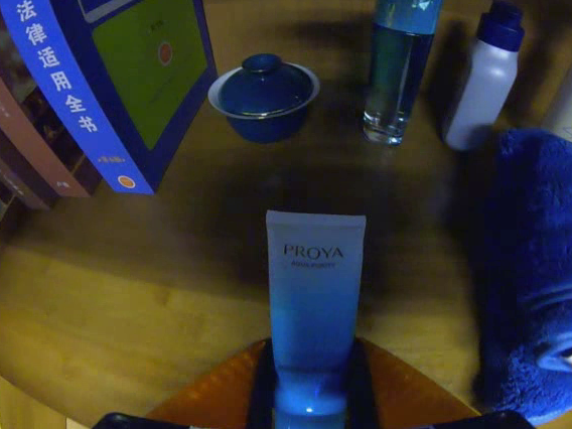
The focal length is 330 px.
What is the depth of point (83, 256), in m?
0.18
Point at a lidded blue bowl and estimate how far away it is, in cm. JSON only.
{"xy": [265, 96], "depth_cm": 18.8}
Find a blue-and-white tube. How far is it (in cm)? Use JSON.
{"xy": [313, 316], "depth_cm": 10.9}
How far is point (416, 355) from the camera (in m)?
0.15
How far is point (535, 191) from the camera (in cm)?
12.3
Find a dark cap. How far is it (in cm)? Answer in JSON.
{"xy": [503, 27], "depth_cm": 13.9}
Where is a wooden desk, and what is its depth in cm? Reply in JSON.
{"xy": [116, 296], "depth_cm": 16.6}
